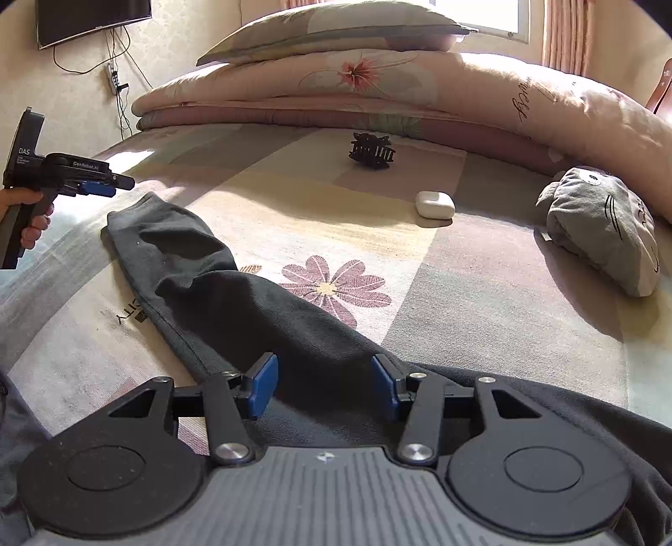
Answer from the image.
> How far away from the viewer does the dark garment at pixel (269, 311) sit? (Unit: centimetres)
23.6 cm
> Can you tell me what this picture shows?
It shows a bed with a dark garment and a few small items lying on it, seen from behind a black gripper while a hand holds another black device at the left.
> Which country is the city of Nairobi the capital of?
Kenya
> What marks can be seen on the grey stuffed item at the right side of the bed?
It has thin dark lines on it that look like whiskers.
> For this image, determine the depth of the bed at pixel (482, 294). (Unit: centimetres)
26.6 cm
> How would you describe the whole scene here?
This is a sunlit bedroom with a bed covered in a patchwork-style sheet, with folded bedding and a pillow piled at the far side. A dark garment, a small white case, a black clip-like item and a grey stuffed item lie on the bed. A screen hangs on the wall at the upper left, and a hand holds a black device below it.
> Please estimate how far the white case at pixel (434, 205) lies from the dark garment at pixel (269, 311). (Unit: centimetres)
24.3 cm
